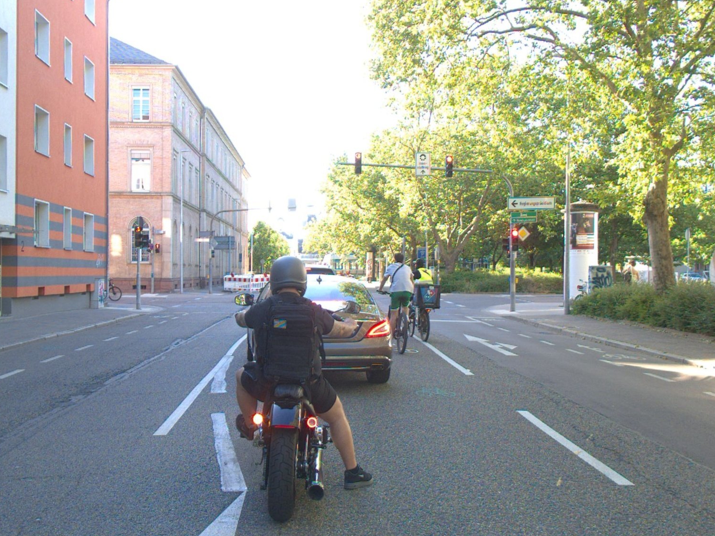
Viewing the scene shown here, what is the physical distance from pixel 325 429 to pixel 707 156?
75.9 ft

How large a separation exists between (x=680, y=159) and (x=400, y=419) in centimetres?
1791

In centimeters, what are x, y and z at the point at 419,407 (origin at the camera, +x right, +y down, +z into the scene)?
(69, 150, 863)

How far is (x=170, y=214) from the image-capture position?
47683 millimetres

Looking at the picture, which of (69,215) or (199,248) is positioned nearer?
(69,215)

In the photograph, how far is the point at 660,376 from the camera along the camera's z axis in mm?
11967

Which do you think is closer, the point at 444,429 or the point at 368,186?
the point at 444,429

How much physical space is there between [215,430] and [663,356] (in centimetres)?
1084

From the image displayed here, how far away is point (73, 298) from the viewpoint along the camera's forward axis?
89.2 feet

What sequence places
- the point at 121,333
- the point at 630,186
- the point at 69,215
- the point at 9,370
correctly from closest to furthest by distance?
the point at 9,370 → the point at 121,333 → the point at 630,186 → the point at 69,215

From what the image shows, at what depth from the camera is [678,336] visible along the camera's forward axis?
18155 millimetres

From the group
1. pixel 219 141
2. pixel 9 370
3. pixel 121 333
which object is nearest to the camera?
pixel 9 370

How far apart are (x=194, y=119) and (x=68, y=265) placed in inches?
1276

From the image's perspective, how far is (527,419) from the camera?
819 centimetres

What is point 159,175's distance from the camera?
157ft

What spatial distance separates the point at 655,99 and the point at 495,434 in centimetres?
1311

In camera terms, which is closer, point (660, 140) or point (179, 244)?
point (660, 140)

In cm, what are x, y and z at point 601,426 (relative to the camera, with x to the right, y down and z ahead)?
(246, 153, 785)

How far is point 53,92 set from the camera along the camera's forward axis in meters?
24.4

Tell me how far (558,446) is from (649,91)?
13.9 metres

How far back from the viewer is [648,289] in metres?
21.4

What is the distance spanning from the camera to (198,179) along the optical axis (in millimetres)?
59363

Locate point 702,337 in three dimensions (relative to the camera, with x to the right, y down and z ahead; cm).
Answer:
(785, 150, 1778)
